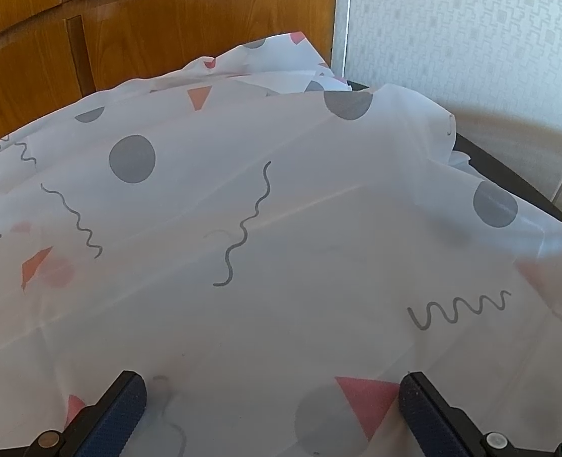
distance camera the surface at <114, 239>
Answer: about 16 centimetres
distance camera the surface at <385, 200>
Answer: about 18 centimetres
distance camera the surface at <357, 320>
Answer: about 12 centimetres
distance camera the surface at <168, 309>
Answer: about 13 centimetres
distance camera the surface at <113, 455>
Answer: about 6 centimetres
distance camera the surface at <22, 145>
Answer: about 20 centimetres
